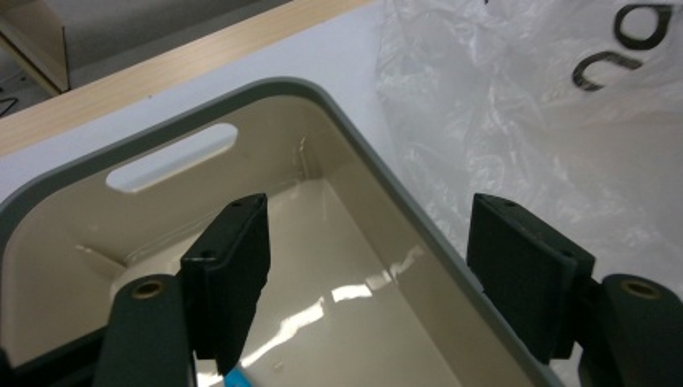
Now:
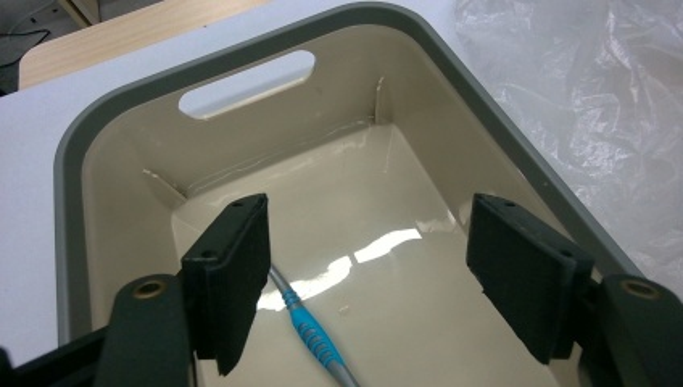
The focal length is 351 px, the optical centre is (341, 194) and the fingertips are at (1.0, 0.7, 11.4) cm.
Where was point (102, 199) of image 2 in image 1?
[25, 282]
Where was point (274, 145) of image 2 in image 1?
[211, 208]
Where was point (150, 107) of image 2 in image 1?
[76, 188]
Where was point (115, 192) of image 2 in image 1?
[42, 273]
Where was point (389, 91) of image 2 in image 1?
[312, 149]
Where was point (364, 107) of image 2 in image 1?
[294, 165]
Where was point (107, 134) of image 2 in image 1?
[32, 218]
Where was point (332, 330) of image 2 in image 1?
out of view
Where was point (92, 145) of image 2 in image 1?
[16, 231]
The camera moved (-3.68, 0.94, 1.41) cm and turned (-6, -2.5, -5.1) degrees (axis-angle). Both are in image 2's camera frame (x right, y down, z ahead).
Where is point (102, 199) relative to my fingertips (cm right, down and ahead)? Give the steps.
In image 1: (25, 282)
Lens distortion: small
Without the rotation = (25, 282) rotated by (6, 2.5, 5.1) degrees = (52, 215)
Shift in x = 52 − 102 = -50 px
Pixels from centre = 52 − 341 = -289 px
Depth = (focal length × move right − pixels from centre × move ahead) / shift = (351 × (-3.68) − (-289) × 1.41) / (-50) = (-1291.68 − (-407.49)) / (-50) = -884.19 / (-50) = 17.7 cm
Right of the camera ≈ -12.2 cm
Down from the camera ≈ 0.3 cm
From the fingertips = (right, down, depth) − fingertips = (-12.2, 0.3, 17.7) − (1.0, 0.7, 11.4) = (-13.2, -0.4, 6.3) cm
Between the fingers? no
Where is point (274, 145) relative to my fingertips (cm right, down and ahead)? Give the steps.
In image 1: (211, 208)
Lens distortion: small
Without the rotation = (211, 208) rotated by (6, 2.5, 5.1) degrees = (229, 160)
Shift in x = 229 − 274 = -45 px
Pixels from centre = 229 − 341 = -112 px
Depth = (focal length × move right − pixels from centre × move ahead) / shift = (351 × (-3.68) − (-112) × 1.41) / (-45) = (-1291.68 − (-157.92)) / (-45) = -1133.76 / (-45) = 25.2 cm
Right of the camera = (x − centre x) × depth / focal length = (274 − 341) × 25.2 / 351 = -4.8 cm
Down from the camera = (y − centre y) × depth / focal length = (145 − 194) × 25.2 / 351 = -3.5 cm
From the fingertips = (right, down, depth) − fingertips = (-4.8, -3.5, 25.2) − (1.0, 0.7, 11.4) = (-5.8, -4.2, 13.8) cm
Between the fingers? no
